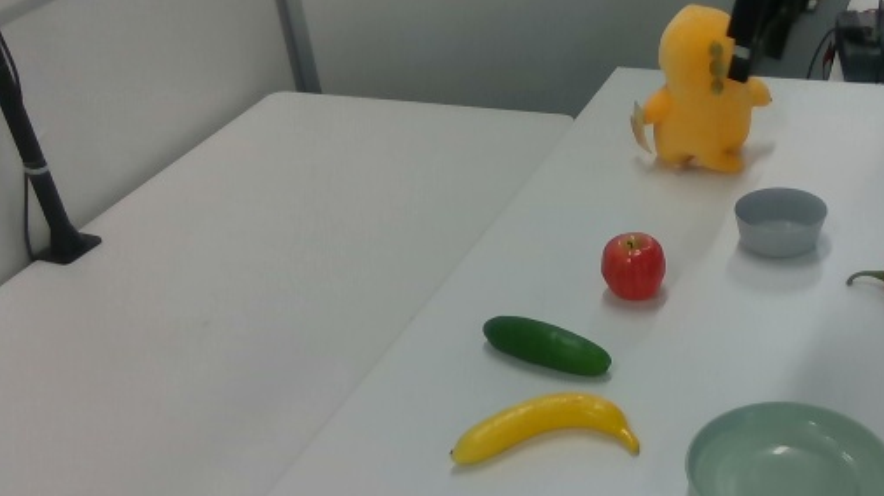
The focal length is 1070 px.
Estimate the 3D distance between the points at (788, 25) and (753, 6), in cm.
12.4
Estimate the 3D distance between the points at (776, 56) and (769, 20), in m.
0.105
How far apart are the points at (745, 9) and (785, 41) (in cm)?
12.7
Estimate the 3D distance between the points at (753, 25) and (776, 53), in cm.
12.8
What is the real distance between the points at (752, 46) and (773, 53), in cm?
10.3
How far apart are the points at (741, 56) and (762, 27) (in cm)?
3.3
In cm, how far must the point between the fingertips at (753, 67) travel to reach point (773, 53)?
4.4
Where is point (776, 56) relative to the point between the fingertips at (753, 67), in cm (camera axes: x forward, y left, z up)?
2.8, -2.9, 1.9
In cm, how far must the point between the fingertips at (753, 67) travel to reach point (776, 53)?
4.5
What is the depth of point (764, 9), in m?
1.029
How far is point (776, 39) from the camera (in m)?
1.109
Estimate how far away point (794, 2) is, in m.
1.060
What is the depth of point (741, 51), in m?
1.036
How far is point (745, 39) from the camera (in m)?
1.002
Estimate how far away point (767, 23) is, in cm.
101.8
